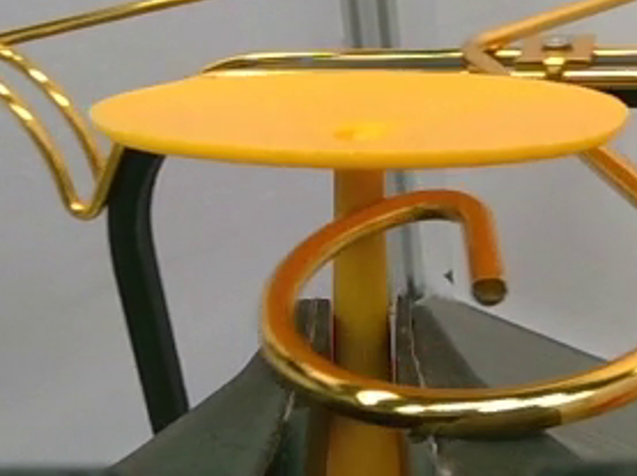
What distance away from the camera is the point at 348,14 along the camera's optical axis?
64.9 cm

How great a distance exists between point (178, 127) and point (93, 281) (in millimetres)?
484

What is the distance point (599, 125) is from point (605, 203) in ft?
1.55

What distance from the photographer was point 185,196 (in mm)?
608

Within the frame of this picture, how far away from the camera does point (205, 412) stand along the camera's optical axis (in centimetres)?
9.7

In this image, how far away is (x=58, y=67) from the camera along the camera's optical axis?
53.6 centimetres

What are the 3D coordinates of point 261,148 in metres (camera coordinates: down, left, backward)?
(-0.011, 0.007, -0.109)

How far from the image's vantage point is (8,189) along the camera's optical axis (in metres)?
0.54

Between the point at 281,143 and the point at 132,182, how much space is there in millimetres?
143

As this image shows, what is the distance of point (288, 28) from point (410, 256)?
212 mm

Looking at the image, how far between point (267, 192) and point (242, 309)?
0.09 m

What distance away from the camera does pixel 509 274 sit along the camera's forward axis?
65.4 cm

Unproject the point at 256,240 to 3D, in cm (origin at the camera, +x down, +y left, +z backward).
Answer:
(0.1, 4.3, -64.9)

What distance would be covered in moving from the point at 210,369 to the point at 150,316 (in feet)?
1.27

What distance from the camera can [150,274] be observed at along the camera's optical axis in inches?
10.37

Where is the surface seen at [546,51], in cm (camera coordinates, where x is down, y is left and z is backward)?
(-4.0, -4.9, -19.2)

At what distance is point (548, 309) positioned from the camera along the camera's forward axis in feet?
2.08

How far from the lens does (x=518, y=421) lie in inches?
3.44
